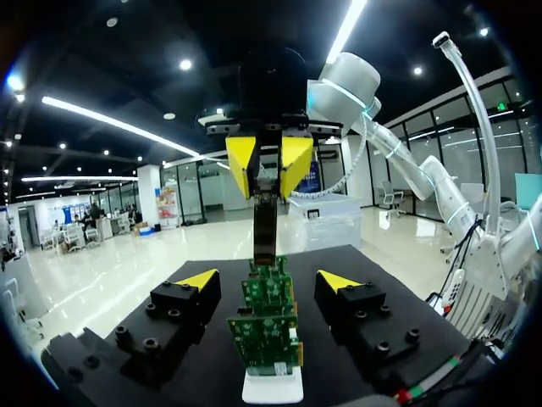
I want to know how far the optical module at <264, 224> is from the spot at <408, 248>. About 293cm.
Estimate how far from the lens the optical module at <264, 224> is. About 11cm.
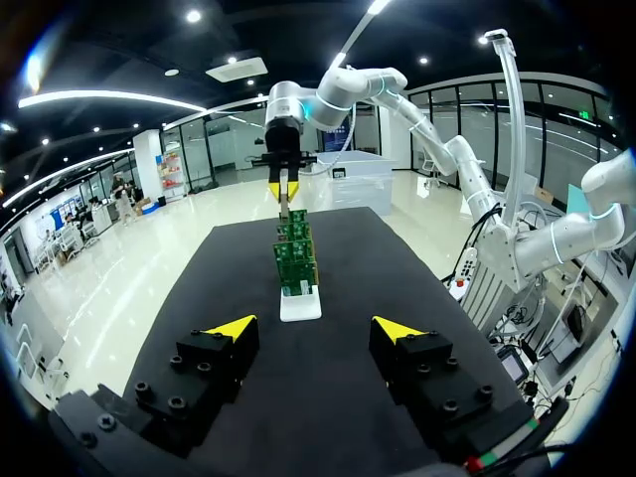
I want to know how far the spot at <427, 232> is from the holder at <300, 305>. About 245cm.
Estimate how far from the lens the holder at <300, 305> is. About 40cm.
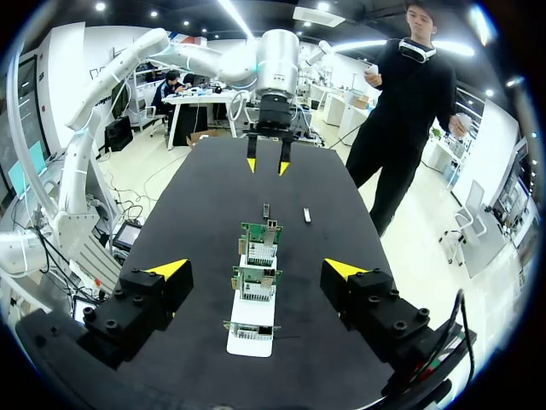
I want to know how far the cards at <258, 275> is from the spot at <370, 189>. About 221cm.
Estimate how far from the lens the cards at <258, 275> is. About 22cm.
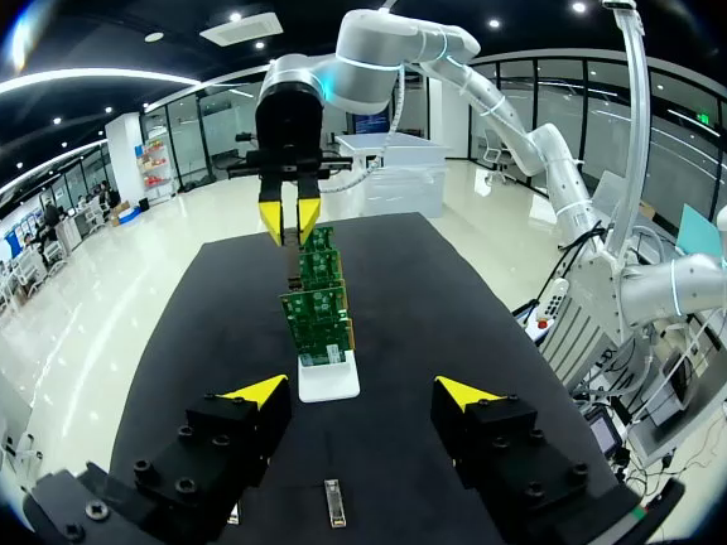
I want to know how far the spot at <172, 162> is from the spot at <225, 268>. About 590cm.
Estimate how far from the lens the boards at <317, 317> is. About 28cm.
